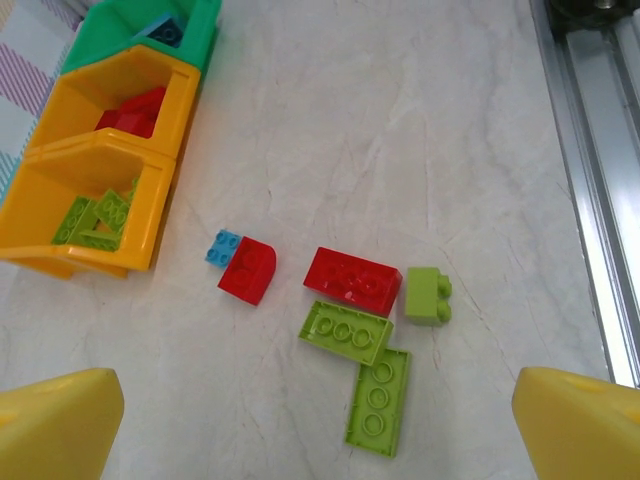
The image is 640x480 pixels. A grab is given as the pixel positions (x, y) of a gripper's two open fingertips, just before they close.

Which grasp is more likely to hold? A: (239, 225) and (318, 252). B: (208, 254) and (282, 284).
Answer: B

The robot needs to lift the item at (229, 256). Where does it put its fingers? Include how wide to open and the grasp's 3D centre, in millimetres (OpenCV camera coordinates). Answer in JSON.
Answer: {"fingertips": [[223, 304], [261, 232]], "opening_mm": 69, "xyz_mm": [-61, 23, 338]}

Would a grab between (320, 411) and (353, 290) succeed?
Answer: No

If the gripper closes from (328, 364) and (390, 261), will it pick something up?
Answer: Yes

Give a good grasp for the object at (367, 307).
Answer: [[340, 370], [396, 262]]

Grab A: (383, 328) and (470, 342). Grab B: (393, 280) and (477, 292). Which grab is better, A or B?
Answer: B

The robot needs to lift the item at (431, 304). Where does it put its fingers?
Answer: [[429, 343], [436, 263]]

